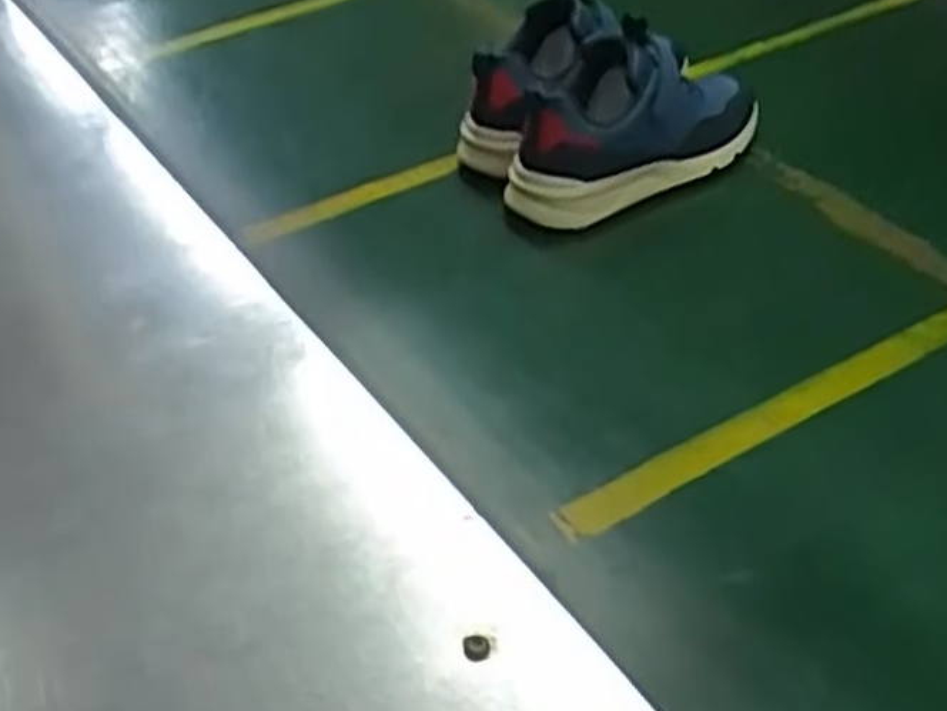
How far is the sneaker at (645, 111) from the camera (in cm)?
75.3
